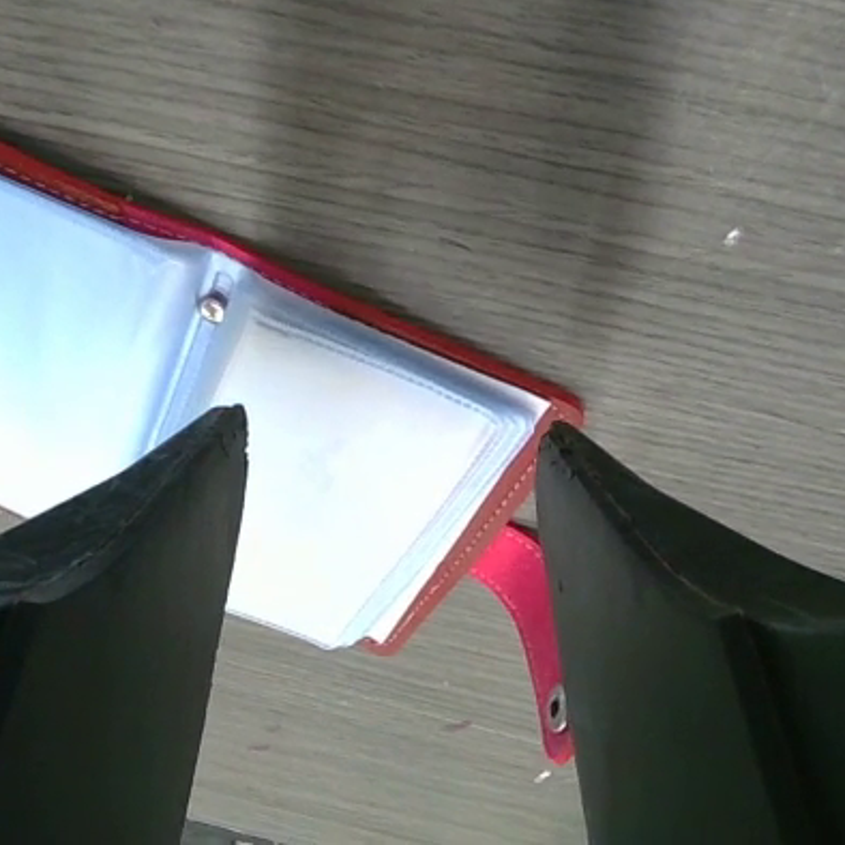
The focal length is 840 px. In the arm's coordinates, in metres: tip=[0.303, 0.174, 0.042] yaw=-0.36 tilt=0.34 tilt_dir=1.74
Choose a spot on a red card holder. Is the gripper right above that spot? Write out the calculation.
Red card holder: pixel (500, 554)
Going straight down, the gripper lands at: (407, 362)
Error right in the image ≈ 0.022 m
Error up in the image ≈ -0.059 m
Image right, in the arm's axes = (cos(yaw), sin(yaw)) = (cos(-0.36), sin(-0.36)) = (0.936, -0.352)
Image up, in the arm's axes = (-sin(yaw), cos(yaw)) = (0.352, 0.936)
Move = error right × image right + error up × image up = 0.022 × (0.936, -0.352) + (-0.059) × (0.352, 0.936) = (0.000, -0.063) m
Target = tip + move = (0.303, 0.174) + (0.000, -0.063) = (0.303, 0.111) m
Length of the move = √(0.000² + (-0.063)²) = 0.063 m
Lined up (within 0.02 m)? 0.063 ≥ 0.02, so no
